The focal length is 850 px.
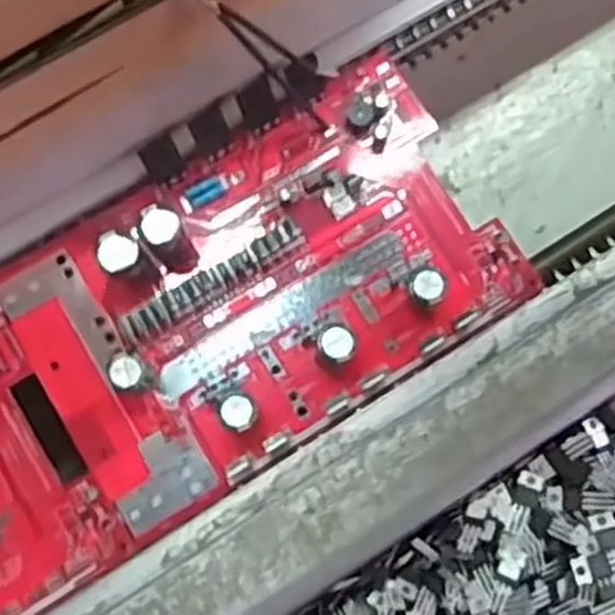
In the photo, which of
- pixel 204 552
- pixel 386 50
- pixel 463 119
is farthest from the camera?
pixel 463 119

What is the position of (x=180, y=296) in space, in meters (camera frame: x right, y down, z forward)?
(-0.052, -0.005, 0.351)

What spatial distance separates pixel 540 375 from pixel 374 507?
8.6cm

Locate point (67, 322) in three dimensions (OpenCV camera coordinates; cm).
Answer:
(-10.1, 0.6, 36.3)

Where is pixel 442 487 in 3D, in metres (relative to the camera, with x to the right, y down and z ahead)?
(0.054, 0.071, 0.337)

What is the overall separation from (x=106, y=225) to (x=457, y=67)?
23.8cm

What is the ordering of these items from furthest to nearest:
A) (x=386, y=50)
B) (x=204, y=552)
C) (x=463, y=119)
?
1. (x=463, y=119)
2. (x=386, y=50)
3. (x=204, y=552)

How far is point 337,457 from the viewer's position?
0.344 meters

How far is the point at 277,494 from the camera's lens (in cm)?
34.0

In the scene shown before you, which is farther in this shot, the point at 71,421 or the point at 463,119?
the point at 463,119

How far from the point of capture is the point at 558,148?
478 mm

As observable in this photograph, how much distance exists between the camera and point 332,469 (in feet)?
1.119

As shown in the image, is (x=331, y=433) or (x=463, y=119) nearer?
(x=331, y=433)

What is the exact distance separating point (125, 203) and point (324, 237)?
0.285 ft

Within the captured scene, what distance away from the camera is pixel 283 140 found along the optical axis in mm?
374

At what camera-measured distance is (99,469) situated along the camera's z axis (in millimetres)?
353

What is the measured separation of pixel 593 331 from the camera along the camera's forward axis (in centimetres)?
34.9

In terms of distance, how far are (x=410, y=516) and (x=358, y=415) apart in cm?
4.5

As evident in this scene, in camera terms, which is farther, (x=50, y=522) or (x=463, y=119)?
(x=463, y=119)

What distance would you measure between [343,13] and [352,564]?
0.749 ft

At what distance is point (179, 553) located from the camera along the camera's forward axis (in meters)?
0.339

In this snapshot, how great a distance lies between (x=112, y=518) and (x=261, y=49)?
19.6 cm

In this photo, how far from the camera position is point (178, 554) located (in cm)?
33.9
